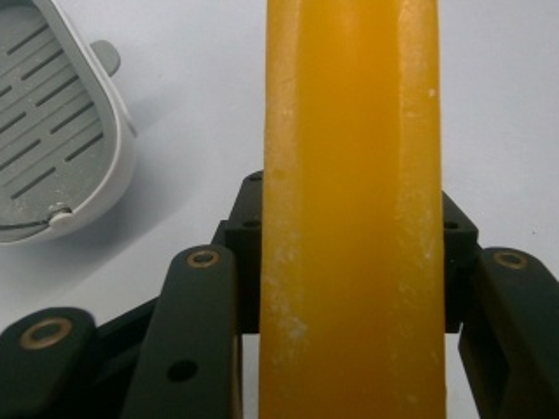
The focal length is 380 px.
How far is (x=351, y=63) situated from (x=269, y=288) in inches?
1.82

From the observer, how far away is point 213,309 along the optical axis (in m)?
0.07

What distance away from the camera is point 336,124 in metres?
0.07

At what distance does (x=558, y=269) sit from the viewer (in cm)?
21.3

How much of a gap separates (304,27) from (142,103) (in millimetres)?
181

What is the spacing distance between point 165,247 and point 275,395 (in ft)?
0.51

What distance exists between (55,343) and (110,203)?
133mm

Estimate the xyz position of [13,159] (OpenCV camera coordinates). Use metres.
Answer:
(-0.126, -0.024, 0.190)

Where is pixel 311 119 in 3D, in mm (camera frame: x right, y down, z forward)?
(6, -17, 73)

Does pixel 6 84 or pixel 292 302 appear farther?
pixel 6 84

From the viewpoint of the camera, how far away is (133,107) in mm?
231

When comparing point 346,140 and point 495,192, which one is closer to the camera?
point 346,140

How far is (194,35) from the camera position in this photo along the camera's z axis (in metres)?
0.24

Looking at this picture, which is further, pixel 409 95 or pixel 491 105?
pixel 491 105

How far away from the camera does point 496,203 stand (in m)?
0.22

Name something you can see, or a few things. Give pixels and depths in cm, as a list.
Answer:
- dish (23, 112): 19.1 cm

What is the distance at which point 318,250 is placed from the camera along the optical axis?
0.07 metres

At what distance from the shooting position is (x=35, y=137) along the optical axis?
188 millimetres
